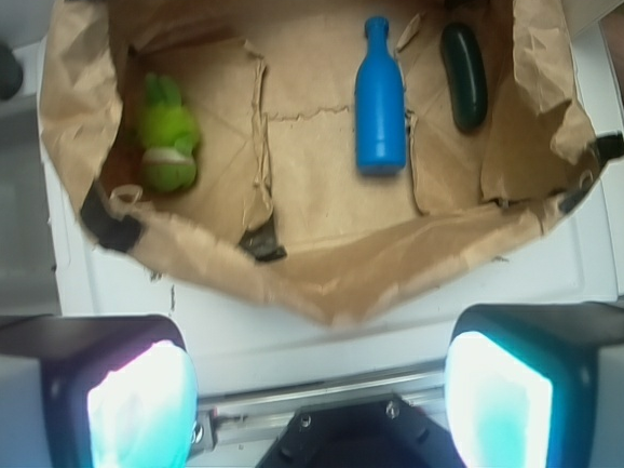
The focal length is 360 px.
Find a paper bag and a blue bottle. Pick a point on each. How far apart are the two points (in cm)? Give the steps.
Paper bag: at (255, 30), depth ~ 25.5 cm
Blue bottle: at (380, 106), depth ~ 22.7 cm
Difference across the image ~ 10.6 cm
Depth difference = 25.5 - 22.7 = 2.8 cm
Distance = sqrt(difference across the image**2 + depth difference**2) = sqrt(10.6**2 + 2.8**2) = 11.0 cm
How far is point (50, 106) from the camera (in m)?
0.161
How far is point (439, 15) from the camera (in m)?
0.248
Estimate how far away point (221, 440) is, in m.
0.246
